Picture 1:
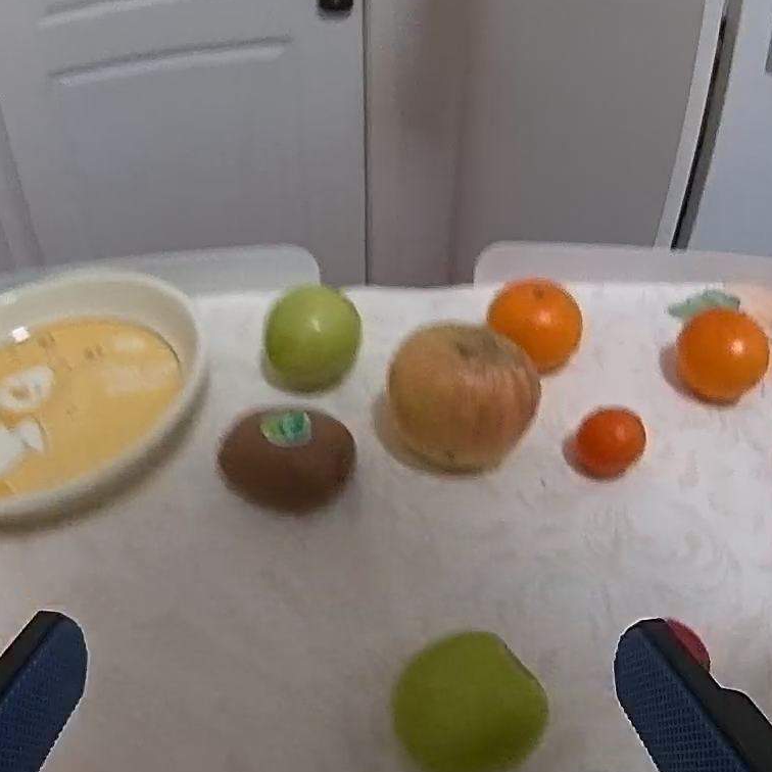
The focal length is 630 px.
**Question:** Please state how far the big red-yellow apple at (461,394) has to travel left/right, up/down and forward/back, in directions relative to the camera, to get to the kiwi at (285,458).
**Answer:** left by 0.076 m; down by 0.027 m; forward by 0.005 m

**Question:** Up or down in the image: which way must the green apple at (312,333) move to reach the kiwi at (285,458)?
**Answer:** down

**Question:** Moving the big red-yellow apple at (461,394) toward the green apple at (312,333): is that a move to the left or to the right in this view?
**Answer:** left

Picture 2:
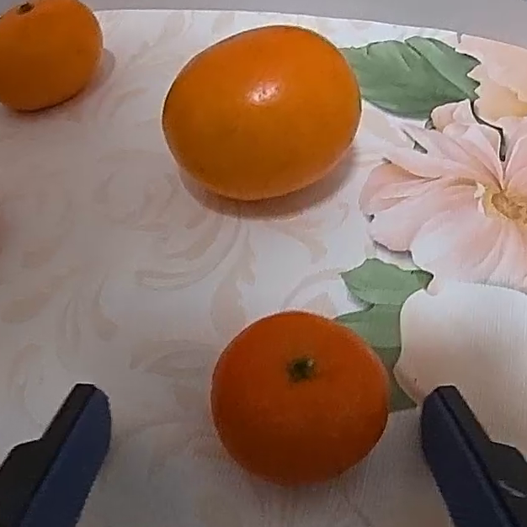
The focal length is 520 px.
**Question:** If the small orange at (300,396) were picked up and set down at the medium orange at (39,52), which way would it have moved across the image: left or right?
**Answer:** left

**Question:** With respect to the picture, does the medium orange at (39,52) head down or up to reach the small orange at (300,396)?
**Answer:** down

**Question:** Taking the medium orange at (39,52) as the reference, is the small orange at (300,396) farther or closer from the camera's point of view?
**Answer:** closer

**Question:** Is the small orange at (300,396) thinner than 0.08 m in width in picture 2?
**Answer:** yes

